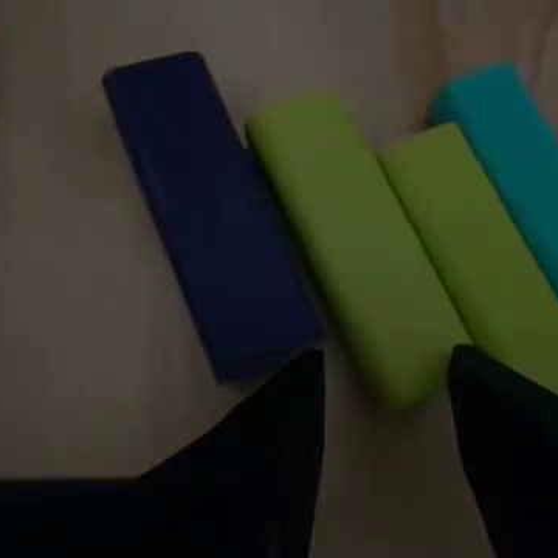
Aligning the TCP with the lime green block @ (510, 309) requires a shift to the right.
